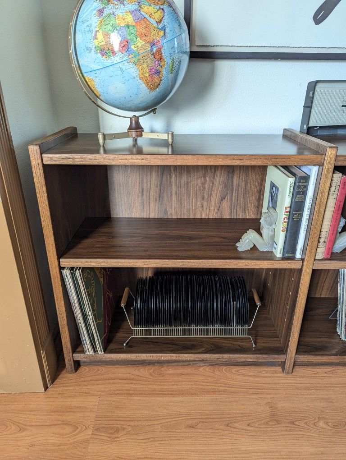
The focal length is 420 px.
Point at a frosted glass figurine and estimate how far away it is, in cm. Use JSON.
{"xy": [265, 232], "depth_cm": 129.4}
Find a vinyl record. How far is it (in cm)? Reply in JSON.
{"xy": [246, 300], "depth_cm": 142.6}
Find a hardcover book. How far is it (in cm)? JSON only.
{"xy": [306, 207], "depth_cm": 119.5}
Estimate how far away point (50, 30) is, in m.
1.313
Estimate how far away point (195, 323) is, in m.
1.451
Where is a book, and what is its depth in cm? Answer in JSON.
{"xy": [295, 211], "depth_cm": 119.8}
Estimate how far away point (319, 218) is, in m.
1.188
